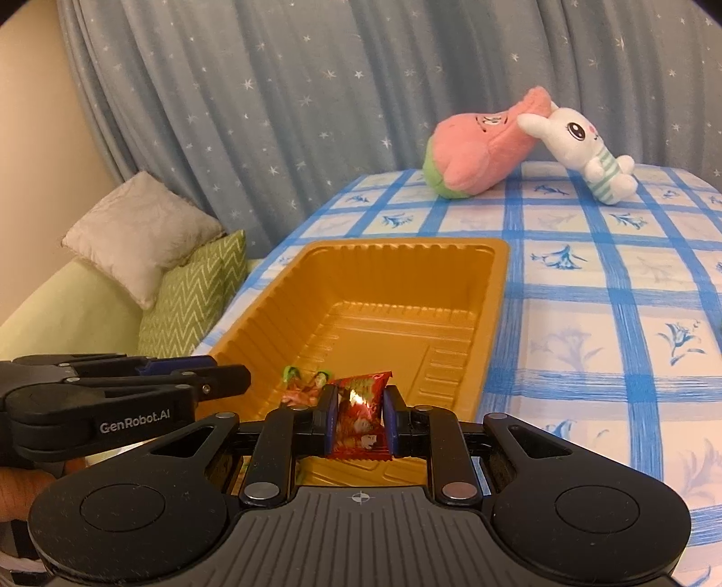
**Question:** Say whether the surface at (401, 373) is located less than 0.1 m from the camera that shot this.
(a) No
(b) Yes
**Answer:** (a)

**Question:** Compared with the surface at (78, 370), is the surface at (632, 165) closer to the camera?
(a) Yes
(b) No
**Answer:** (b)

**Question:** Where along the depth axis is the surface at (609, 318), counting from the camera?
(a) 0.357 m
(b) 0.240 m
**Answer:** (b)

